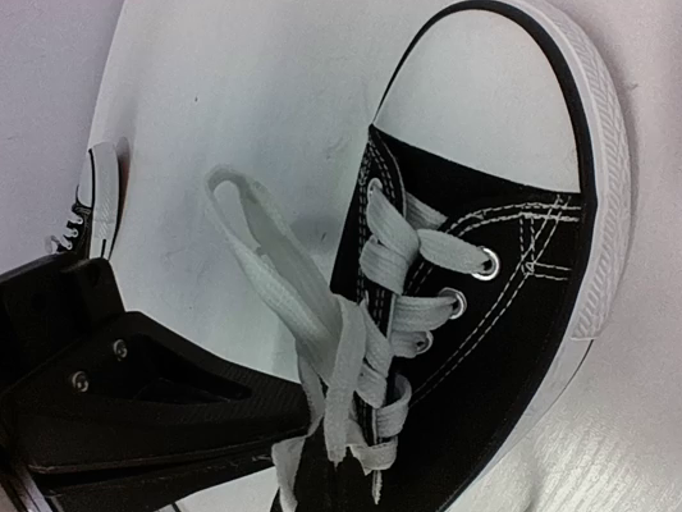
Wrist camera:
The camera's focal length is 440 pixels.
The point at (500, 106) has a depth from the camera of 10 cm.
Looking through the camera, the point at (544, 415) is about 13 cm away.
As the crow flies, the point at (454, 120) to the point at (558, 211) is 4 cm.
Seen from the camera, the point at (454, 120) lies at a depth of 11 cm.
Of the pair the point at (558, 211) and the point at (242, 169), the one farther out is the point at (242, 169).
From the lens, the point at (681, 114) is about 10 cm away.
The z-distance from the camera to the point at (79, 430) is 9 cm.
